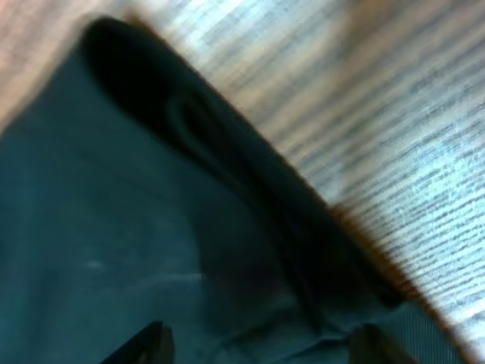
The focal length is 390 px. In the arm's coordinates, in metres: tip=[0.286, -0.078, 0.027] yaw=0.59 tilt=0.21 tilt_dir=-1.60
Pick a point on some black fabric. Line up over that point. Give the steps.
Black fabric: pixel (141, 219)
Spot straight below the gripper: (273, 254)
Gap right in the picture ≈ -0.042 m
Gap up in the picture ≈ 0.008 m
Picture right, in the arm's axes = (cos(yaw), sin(yaw)) = (cos(0.59), sin(0.59)) = (0.831, 0.556)
Picture up, in the arm's axes = (-sin(yaw), cos(yaw)) = (-0.556, 0.831)
Move = gap right * picture right + gap up * picture up = -0.042 * (0.831, 0.556) + 0.008 * (-0.556, 0.831) = (-0.039, -0.017) m
Goal = tip + move = (0.286, -0.078) + (-0.039, -0.017) = (0.247, -0.095) m
Distance to move = sqrt((-0.039)^2 + (-0.017)^2) = 0.043 m
Lined up already (within 0.02 m)? 0.043 >= 0.02, so no
